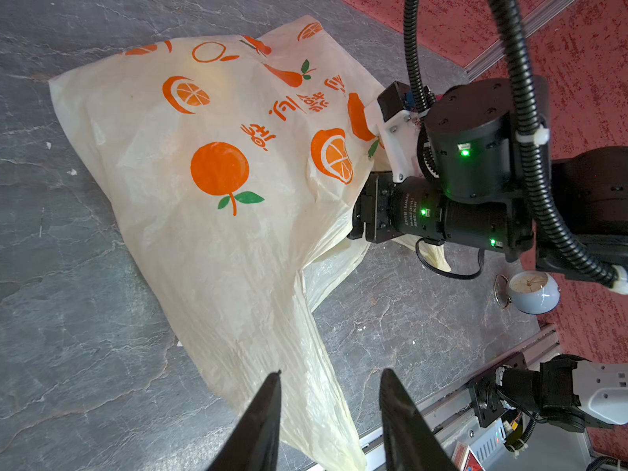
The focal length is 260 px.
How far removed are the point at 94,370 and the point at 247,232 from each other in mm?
183

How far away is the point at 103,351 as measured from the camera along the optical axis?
0.793ft

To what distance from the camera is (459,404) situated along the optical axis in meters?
0.430

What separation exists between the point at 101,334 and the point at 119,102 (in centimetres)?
18.4

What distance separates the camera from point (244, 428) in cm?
7.0

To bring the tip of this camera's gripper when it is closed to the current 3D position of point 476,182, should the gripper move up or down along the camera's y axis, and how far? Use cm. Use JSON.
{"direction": "up", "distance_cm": 8.3}

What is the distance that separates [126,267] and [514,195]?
332mm

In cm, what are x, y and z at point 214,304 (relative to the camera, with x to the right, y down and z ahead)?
(-6.5, 4.3, 18.0)

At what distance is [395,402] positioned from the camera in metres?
0.076

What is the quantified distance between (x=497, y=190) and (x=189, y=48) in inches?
11.30

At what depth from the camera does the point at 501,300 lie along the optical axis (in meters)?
0.566

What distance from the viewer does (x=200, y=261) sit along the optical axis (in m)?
0.185

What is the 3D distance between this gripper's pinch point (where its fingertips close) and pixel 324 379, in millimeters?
70

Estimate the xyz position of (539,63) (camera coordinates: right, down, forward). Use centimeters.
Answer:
(60.1, -42.9, 66.1)

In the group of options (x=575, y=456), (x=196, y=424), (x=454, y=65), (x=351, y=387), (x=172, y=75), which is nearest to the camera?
(x=172, y=75)

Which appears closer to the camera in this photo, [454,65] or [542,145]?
[542,145]

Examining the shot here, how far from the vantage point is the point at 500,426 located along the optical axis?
457mm

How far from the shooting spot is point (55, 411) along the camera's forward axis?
0.724 ft

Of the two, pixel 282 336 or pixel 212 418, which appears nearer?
pixel 282 336

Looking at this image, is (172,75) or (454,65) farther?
(454,65)

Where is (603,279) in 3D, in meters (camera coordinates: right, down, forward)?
(0.174, 0.025, 0.147)

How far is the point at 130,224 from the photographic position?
192 millimetres

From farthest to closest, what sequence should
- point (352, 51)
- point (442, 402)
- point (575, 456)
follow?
point (575, 456) > point (352, 51) > point (442, 402)

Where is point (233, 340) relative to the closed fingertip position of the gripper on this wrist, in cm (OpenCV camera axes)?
(-5.8, 1.3, 7.9)

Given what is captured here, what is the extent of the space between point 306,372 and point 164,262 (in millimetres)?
117

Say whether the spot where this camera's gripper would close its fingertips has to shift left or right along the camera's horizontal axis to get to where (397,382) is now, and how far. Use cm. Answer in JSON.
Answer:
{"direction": "right", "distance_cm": 2.1}

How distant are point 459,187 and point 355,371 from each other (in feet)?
0.886
